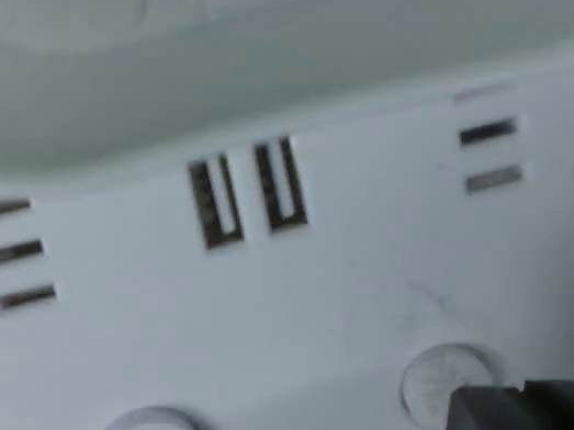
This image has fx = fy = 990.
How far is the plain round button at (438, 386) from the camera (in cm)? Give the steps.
Physical size: about 1.4 cm
Endpoints: (408, 414), (479, 350)
Size in pixels = sqrt((479 - 408)^2 + (414 - 350)^2) = 96 px
Depth = focal length * physical size / size in pixels = 990 * 1.4 / 96 = 14.4 cm
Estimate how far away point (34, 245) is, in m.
0.134
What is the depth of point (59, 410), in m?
0.142
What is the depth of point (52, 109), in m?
0.107
